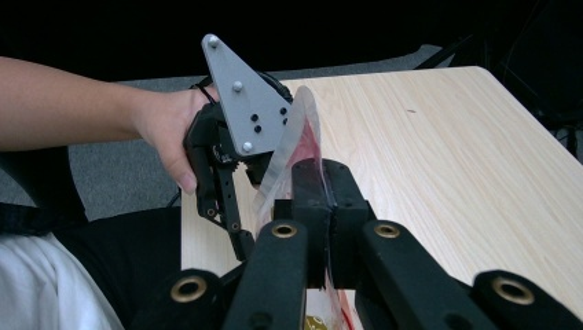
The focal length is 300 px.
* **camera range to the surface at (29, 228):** 0.39 metres
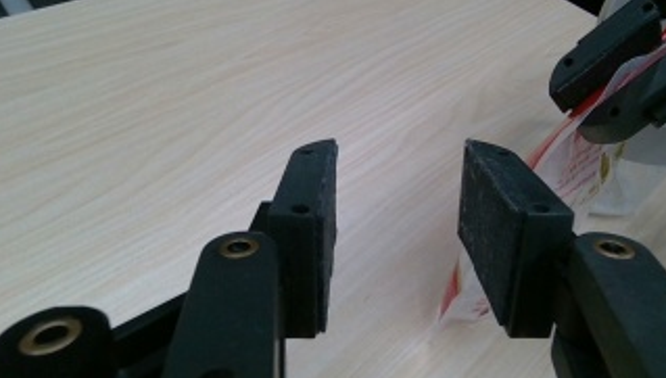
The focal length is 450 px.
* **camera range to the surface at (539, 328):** 0.08 metres
